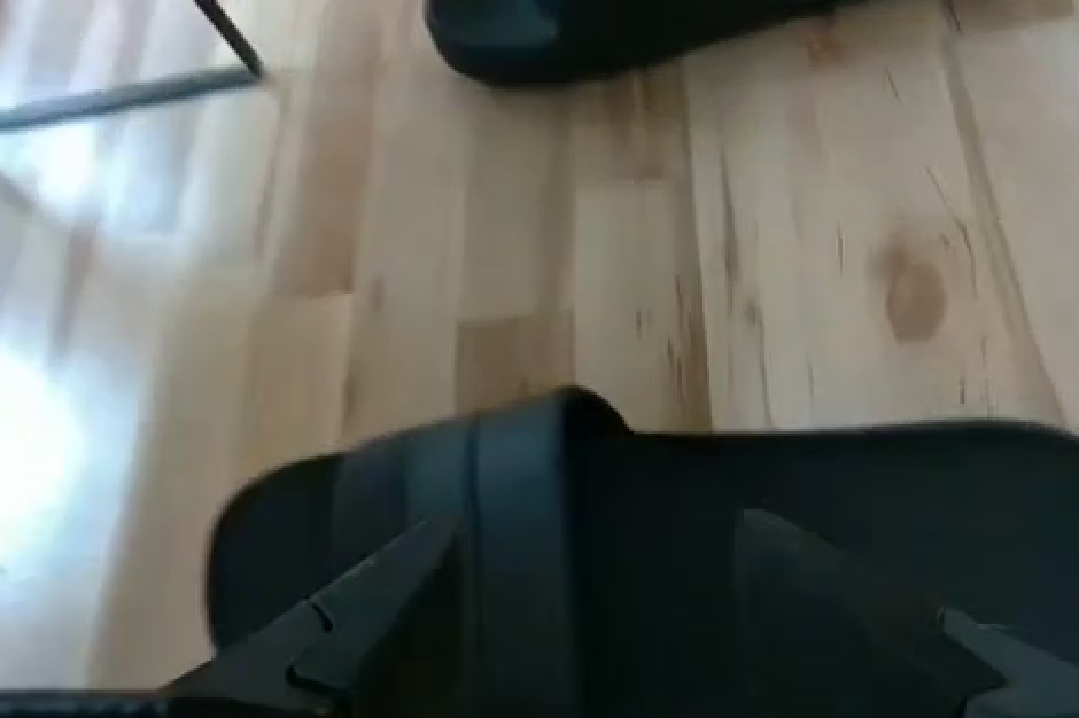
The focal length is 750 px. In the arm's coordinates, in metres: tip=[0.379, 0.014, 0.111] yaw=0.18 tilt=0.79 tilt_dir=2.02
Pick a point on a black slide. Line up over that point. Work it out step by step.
Black slide: pixel (992, 512)
Spot straight below the gripper: (694, 642)
Error right in the picture ≈ 0.080 m
Error up in the picture ≈ 0.026 m
Picture right, in the arm's axes = (cos(yaw), sin(yaw)) = (cos(0.18), sin(0.18)) = (0.984, 0.179)
Picture up, in the arm's axes = (-sin(yaw), cos(yaw)) = (-0.179, 0.984)
Move = error right * picture right + error up * picture up = 0.080 * (0.984, 0.179) + 0.026 * (-0.179, 0.984) = (0.074, 0.040) m
Target = tip + move = (0.379, 0.014) + (0.074, 0.040) = (0.453, 0.054) m
Length of the move = sqrt(0.074^2 + 0.040^2) = 0.084 m
Lined up already (within 0.02 m)? 0.084 >= 0.02, so no
